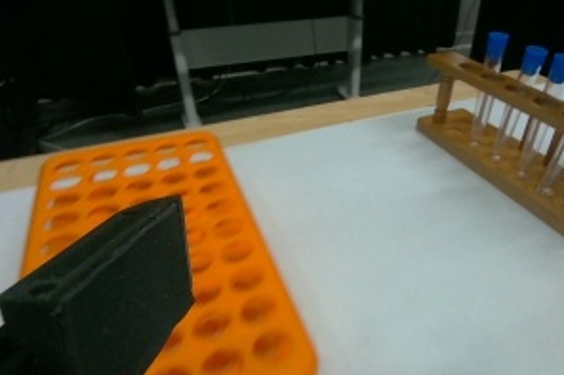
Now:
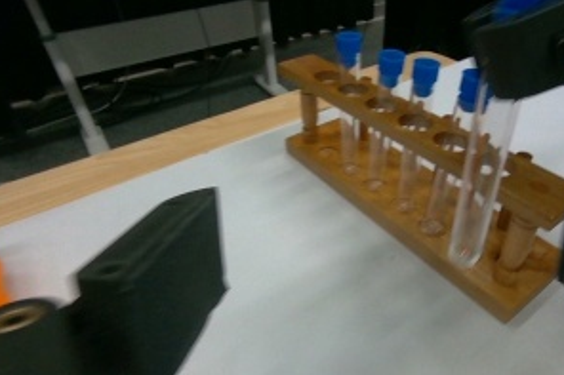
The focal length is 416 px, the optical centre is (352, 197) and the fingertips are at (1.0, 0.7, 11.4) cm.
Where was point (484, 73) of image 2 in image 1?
out of view
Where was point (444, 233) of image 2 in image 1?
[555, 196]
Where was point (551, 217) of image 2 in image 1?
out of view
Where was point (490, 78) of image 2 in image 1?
out of view
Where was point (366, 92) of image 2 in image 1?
[504, 81]
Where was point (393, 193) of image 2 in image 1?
[512, 165]
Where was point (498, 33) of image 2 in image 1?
out of view
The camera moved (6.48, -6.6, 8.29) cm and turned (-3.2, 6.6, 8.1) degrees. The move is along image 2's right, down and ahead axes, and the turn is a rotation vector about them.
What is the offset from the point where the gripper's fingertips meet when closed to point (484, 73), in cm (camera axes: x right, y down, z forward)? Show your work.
In image 1: out of view, so can't triangulate
Depth ≈ 12.4 cm
Right of the camera = (x − centre x) × depth ÷ focal length = (484 − 352) × 12.4 ÷ 416 = 3.9 cm
Down from the camera = (y − centre y) × depth ÷ focal length = (73 − 197) × 12.4 ÷ 416 = -3.7 cm
Offset = (right, down, depth) − fingertips = (3.9, -3.7, 12.4) − (1.0, 0.7, 11.4) = (2.9, -4.4, 1.0) cm
Is that point where the fingertips would close? no
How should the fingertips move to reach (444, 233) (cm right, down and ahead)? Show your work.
In image 1: (555, 196)
Lens distortion: small
Without the rotation = (555, 196) rotated by (3.2, -6.6, -8.1) degrees = (496, 149)
Shift in y = 149 − 233 = -84 px
Pixels from centre = 149 − 197 = -48 px
Depth = (focal length × move down − pixels from centre × move ahead) ÷ shift = (416 × (-6.6) − (-48) × 8.29) ÷ (-84) = (-2745.6 − (-397.92)) ÷ (-84) = -2347.68 ÷ (-84) = 27.9 cm
Right of the camera = (x − centre x) × depth ÷ focal length = (444 − 352) × 27.9 ÷ 416 = 6.2 cm
Down from the camera = (y − centre y) × depth ÷ focal length = (233 − 197) × 27.9 ÷ 416 = 2.4 cm
Offset = (right, down, depth) − fingertips = (6.2, 2.4, 27.9) − (1.0, 0.7, 11.4) = (5.2, 1.7, 16.5) cm
Is that point where the fingertips would close? no
